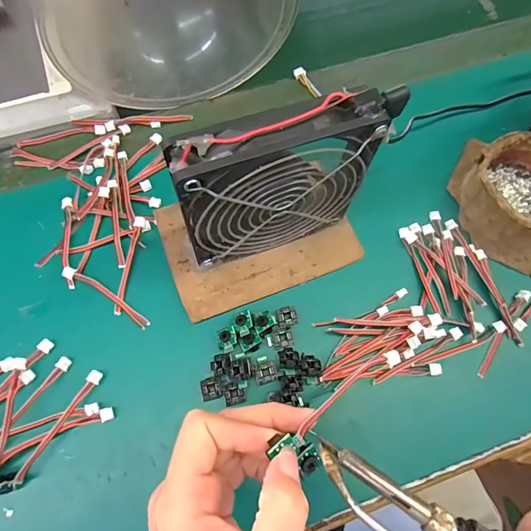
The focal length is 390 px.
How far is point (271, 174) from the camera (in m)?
0.238
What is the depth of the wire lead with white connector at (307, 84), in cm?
36.6
